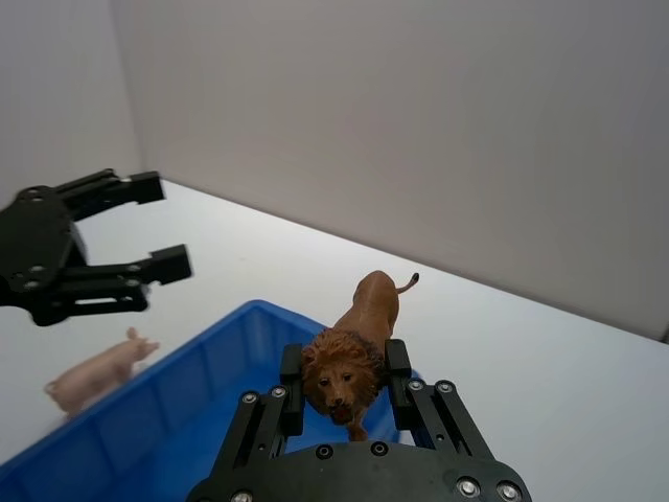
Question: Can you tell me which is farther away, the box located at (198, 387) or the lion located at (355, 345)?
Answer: box

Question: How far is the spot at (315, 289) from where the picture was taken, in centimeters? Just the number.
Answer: 53.2

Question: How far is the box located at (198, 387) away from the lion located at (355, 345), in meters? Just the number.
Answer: 0.243

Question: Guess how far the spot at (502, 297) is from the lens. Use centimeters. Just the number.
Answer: 51.2

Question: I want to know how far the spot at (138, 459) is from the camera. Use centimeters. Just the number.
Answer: 31.4

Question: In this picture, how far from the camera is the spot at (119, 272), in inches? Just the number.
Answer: 7.7

